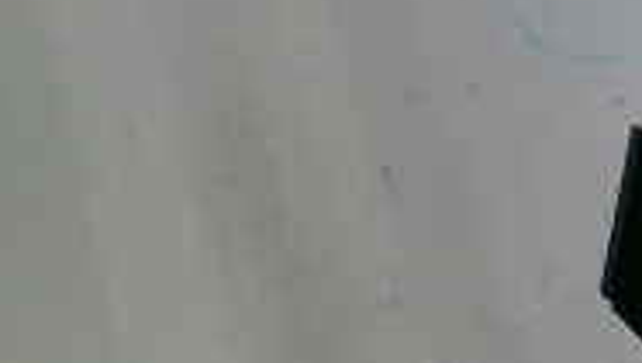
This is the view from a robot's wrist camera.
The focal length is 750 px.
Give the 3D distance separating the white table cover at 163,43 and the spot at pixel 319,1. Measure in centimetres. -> 5.9 cm
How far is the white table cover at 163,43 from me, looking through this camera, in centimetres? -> 26.6 cm
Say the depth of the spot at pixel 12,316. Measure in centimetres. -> 25.1 cm
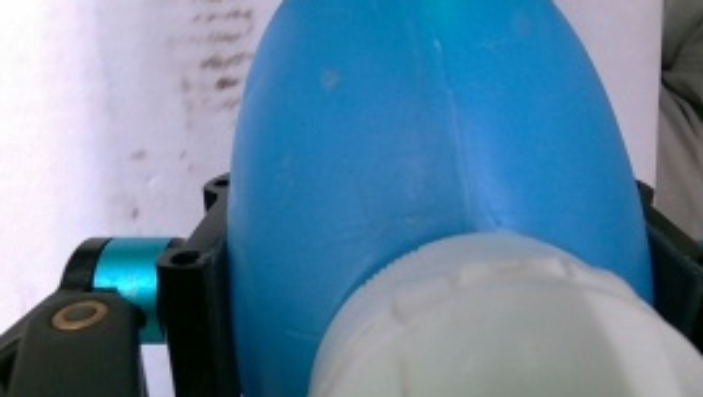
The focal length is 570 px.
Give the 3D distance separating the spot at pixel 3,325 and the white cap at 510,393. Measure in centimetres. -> 34.1 cm
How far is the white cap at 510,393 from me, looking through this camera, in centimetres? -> 5.1 cm
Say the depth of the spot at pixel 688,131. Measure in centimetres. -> 43.7 cm
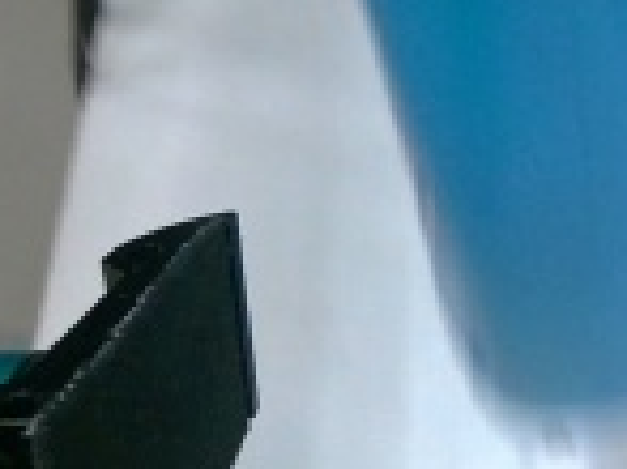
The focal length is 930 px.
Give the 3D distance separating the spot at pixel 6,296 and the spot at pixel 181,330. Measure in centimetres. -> 127.6 cm
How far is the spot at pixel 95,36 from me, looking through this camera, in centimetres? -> 41.5 cm
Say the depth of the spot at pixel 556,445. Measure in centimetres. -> 25.6 cm
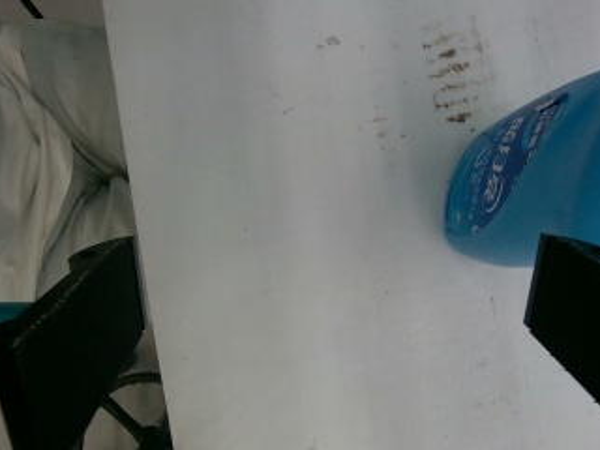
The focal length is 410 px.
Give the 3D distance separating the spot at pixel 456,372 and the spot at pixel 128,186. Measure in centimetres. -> 36.7 cm
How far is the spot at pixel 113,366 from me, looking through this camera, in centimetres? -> 8.3 cm
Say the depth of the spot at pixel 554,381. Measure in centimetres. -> 27.4 cm
